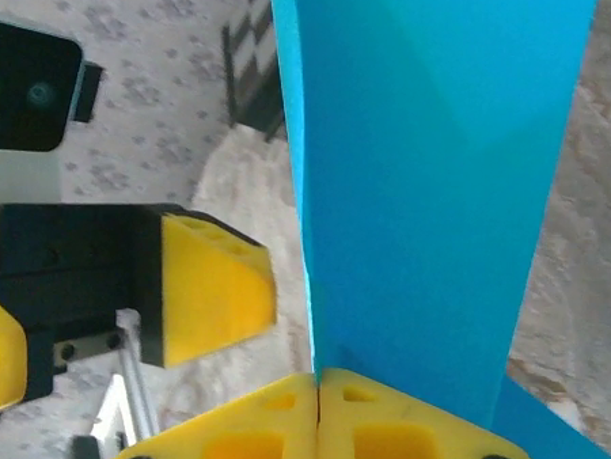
<question>Which lies at a shorter distance from the camera: pixel (539, 38) or pixel (124, 84)?</question>
<answer>pixel (539, 38)</answer>
<question>Quick one: depth of pixel (91, 211), in mm? Number only.</question>
<answer>200</answer>
<question>What's the camera depth reading for pixel (596, 292), in mm? Number only.</question>
<answer>221</answer>
<question>How far from the camera would you say pixel (535, 380) is, in mm? Number only.</question>
<answer>235</answer>
<question>From the camera's viewpoint, is pixel (59, 428) closer in than pixel (469, 35)?</question>
<answer>Nope.</answer>
<question>need distance pixel (535, 380) to pixel (469, 35)
I need it in mm. Number only.</question>
<answer>193</answer>
